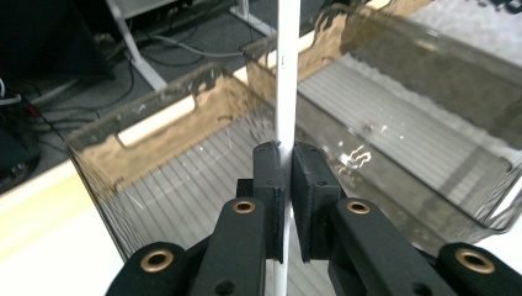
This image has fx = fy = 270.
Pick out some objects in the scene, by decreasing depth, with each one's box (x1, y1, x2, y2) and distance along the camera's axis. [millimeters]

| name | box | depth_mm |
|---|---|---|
| black cable | [32, 125, 85, 134] | 1255 |
| black monitor | [0, 0, 112, 79] | 1109 |
| transparent gray plastic tray | [245, 5, 522, 254] | 312 |
| transparent gray plastic tray | [68, 64, 334, 295] | 289 |

